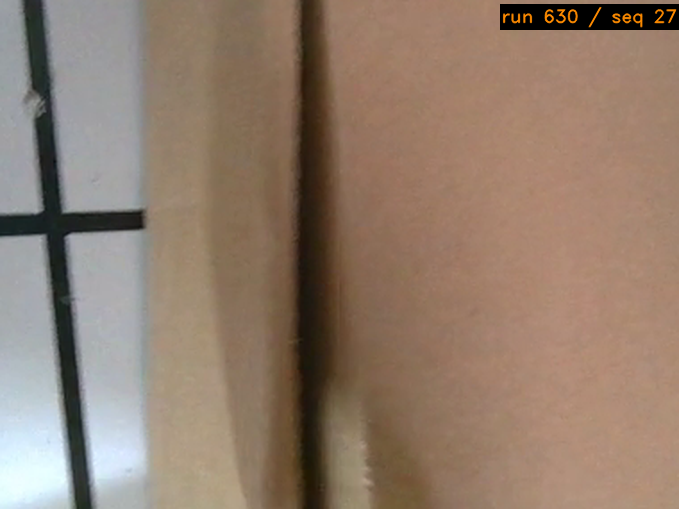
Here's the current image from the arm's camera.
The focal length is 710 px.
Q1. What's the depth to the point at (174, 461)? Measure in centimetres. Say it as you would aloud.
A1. Thirteen centimetres.

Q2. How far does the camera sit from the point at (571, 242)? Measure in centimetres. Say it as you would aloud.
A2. Twelve centimetres.

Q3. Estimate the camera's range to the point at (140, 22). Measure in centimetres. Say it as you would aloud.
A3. Fourteen centimetres.

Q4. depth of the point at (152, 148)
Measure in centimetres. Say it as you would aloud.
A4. Fourteen centimetres.

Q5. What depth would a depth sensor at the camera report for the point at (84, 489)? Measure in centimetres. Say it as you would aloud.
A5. Thirteen centimetres.

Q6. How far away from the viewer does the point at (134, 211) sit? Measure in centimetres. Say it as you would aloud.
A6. Fourteen centimetres.

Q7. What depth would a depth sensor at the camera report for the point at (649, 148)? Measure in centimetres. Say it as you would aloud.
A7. Fourteen centimetres.

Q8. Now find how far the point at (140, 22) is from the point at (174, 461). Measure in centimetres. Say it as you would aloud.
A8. Eight centimetres.

